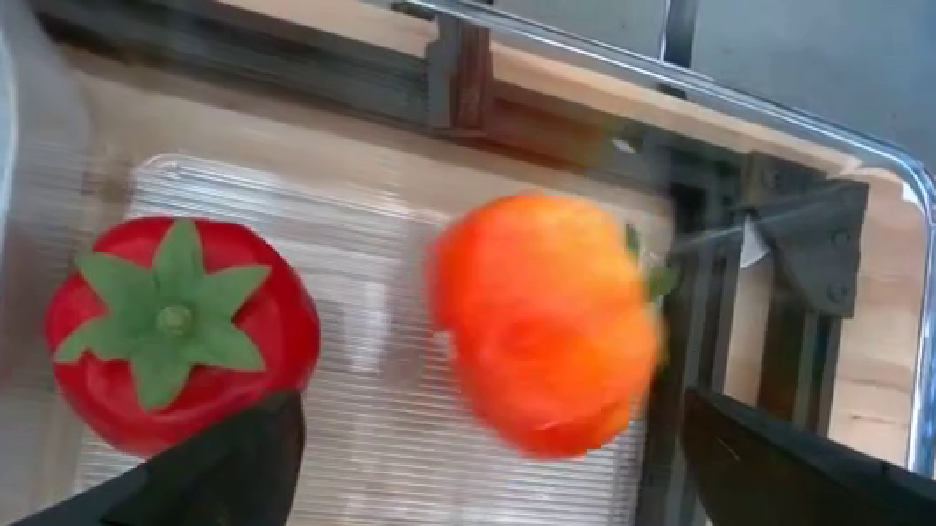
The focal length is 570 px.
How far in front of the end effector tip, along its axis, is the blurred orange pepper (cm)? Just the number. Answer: 5.7
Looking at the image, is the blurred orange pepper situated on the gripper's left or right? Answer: right
